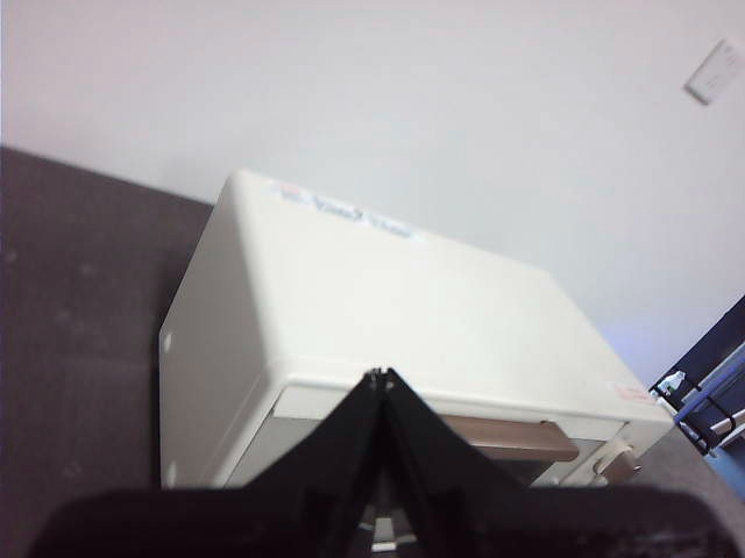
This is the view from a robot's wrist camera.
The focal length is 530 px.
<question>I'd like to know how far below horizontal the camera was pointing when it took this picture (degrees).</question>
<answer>27°</answer>
